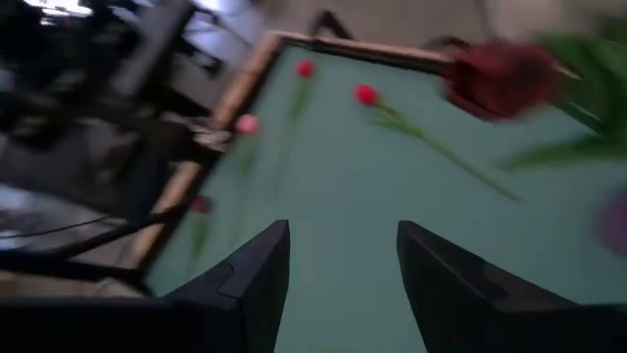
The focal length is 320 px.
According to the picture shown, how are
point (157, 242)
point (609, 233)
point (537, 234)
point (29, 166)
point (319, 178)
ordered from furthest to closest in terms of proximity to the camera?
point (29, 166) → point (157, 242) → point (319, 178) → point (537, 234) → point (609, 233)

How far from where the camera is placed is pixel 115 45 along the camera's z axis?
0.37 meters

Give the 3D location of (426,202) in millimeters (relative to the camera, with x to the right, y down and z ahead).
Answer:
(158, 34, 457)

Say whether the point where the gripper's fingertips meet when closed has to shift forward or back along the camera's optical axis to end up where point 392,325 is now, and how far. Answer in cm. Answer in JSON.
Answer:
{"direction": "forward", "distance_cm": 31.5}

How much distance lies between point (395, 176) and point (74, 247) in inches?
27.62

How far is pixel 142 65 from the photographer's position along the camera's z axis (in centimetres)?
111.3

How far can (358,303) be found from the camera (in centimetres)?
46.4

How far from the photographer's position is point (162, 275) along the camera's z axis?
78.8 centimetres

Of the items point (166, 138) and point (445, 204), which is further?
point (166, 138)

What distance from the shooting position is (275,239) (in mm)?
87

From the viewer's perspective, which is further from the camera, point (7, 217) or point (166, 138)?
point (7, 217)

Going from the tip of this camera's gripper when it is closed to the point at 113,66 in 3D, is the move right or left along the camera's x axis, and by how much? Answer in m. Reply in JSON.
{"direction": "left", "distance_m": 0.253}

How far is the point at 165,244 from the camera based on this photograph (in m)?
0.83

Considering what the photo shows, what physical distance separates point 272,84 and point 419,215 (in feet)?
1.71

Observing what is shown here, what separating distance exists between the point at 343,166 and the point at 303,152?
11.1 cm

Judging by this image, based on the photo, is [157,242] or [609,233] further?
[157,242]

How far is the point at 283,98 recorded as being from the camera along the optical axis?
758 mm

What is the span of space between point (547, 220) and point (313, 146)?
1.321 feet

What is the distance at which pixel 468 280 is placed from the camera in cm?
6.6

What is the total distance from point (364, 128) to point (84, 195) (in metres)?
1.71

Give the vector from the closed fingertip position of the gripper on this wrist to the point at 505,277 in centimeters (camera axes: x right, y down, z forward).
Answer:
(2.9, 0.2, -4.3)

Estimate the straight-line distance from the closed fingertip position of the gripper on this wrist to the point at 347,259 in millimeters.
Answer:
408

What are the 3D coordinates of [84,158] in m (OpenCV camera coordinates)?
(-1.299, -0.113, 1.768)

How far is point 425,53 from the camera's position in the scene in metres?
0.54

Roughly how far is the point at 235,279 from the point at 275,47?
0.87 m

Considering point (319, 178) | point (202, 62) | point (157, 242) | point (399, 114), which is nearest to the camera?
point (399, 114)

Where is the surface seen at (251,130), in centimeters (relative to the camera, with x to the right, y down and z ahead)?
(-15.7, -11.5, 77.0)
